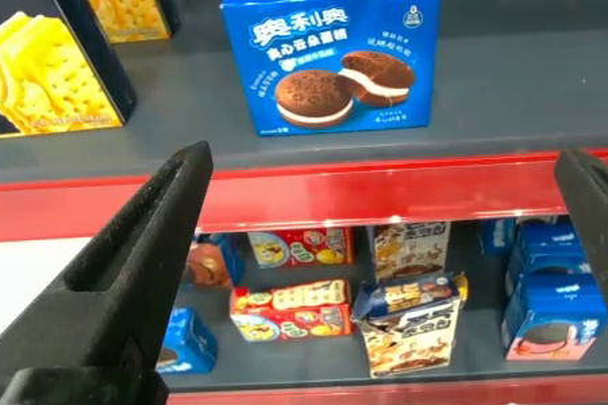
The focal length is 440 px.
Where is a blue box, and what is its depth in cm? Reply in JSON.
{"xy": [328, 0], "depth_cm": 22.4}
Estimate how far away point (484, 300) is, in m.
0.64
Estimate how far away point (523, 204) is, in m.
0.28
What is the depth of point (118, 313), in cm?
7.5
